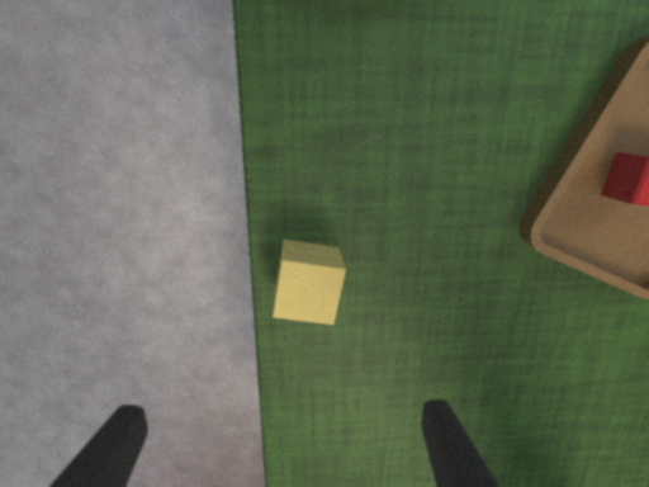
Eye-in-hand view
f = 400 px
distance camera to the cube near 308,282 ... 20.4 centimetres
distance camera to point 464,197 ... 23.0 centimetres
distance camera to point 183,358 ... 130.2 centimetres
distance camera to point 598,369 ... 28.1 centimetres
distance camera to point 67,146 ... 105.7 centimetres
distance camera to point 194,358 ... 130.5 centimetres
